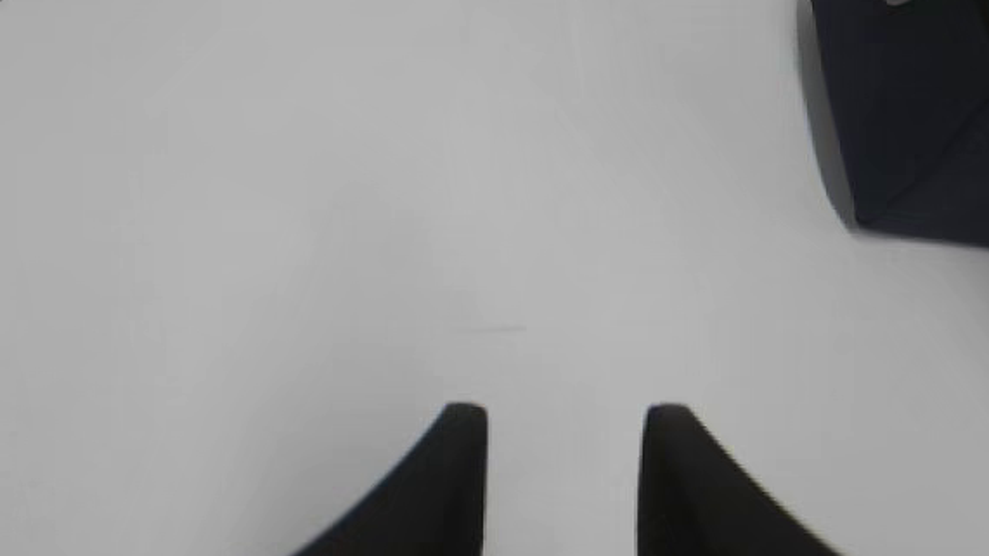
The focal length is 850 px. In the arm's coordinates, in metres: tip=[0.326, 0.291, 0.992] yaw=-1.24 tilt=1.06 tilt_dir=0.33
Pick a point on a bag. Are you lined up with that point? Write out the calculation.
Bag: at (960, 6)
Going straight down, the gripper lands: below the image
Error right in the image ≈ 0.191 m
Error up in the image ≈ 0.311 m
Image right, in the arm's axes = (cos(yaw), sin(yaw)) = (cos(-1.24), sin(-1.24)) = (0.325, -0.946)
Image up, in the arm's axes = (-sin(yaw), cos(yaw)) = (0.946, 0.325)
Move = error right × image right + error up × image up = 0.191 × (0.325, -0.946) + 0.311 × (0.946, 0.325) = (0.356, -0.080) m
Goal = tip + move = (0.326, 0.291) + (0.356, -0.080) = (0.682, 0.211) m
Distance to move = √(0.356² + (-0.080)²) = 0.365 m
Lined up (within 0.02 m)? 0.365 ≥ 0.02, so no
